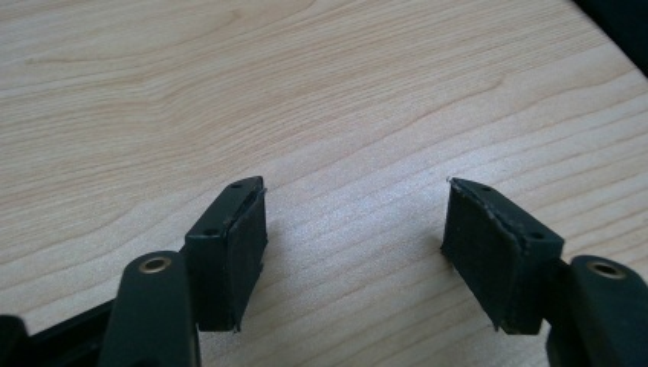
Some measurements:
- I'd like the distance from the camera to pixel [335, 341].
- 9.2 cm
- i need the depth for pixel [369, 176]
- 12.0 cm
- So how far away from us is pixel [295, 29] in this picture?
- 16.2 cm
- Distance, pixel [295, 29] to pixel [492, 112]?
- 9.9 cm
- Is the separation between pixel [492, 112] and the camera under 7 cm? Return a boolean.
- false
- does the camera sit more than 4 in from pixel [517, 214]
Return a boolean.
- false
